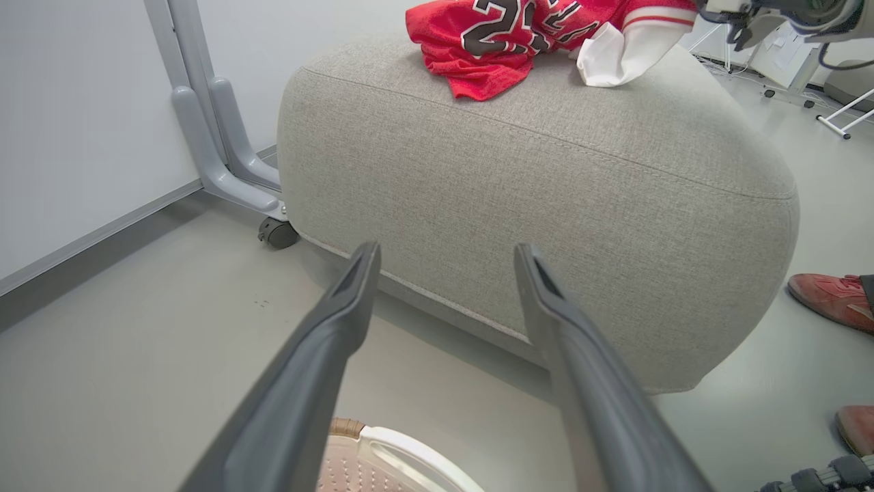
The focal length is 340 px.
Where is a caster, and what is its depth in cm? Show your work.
Location: (277, 233)
Edge pixels: (261, 224), (295, 242)
Apparent size = √((295 − 261)² + (242 − 224)²) = 38 px
True size ≈ 6.4 cm
Distance from the camera = focal length × true size / apparent size = 340 × 6.4 / 38 = 57.3 cm
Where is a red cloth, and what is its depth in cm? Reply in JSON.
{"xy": [481, 36], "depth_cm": 29.7}
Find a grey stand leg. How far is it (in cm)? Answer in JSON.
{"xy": [250, 169], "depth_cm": 63.4}
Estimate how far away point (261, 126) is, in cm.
68.0
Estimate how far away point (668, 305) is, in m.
0.277
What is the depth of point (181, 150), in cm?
55.0
